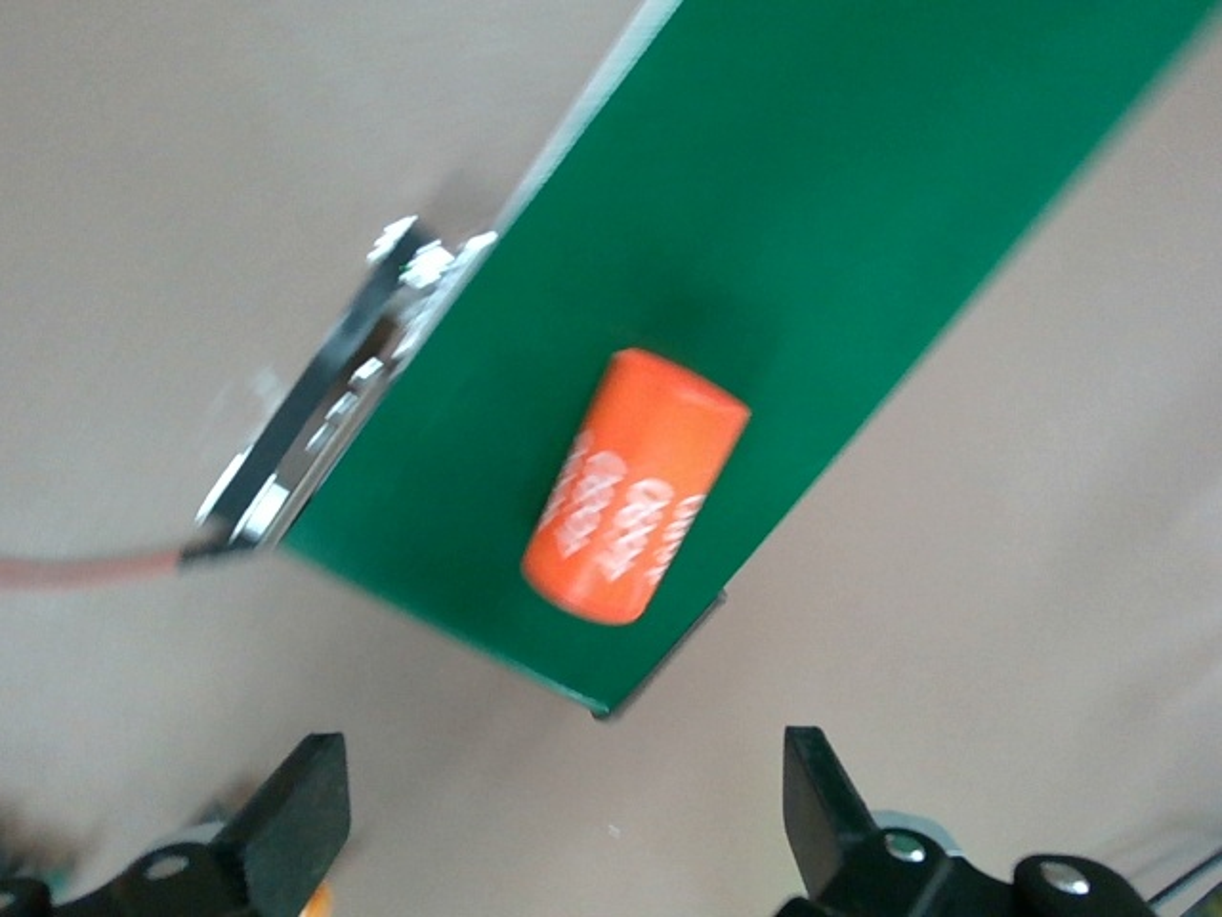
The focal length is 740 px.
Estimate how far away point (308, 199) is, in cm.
28.0
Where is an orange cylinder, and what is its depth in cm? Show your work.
Position in the image: (659, 434)
Endpoints: (568, 461), (691, 522)
Apparent size = √((691 - 568)² + (522 - 461)²) = 137 px
Actual size ≈ 4.5 cm
Distance = focal length × actual size / apparent size = 740 × 4.5 / 137 = 24.3 cm
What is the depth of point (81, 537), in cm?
31.2
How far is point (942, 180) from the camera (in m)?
0.248
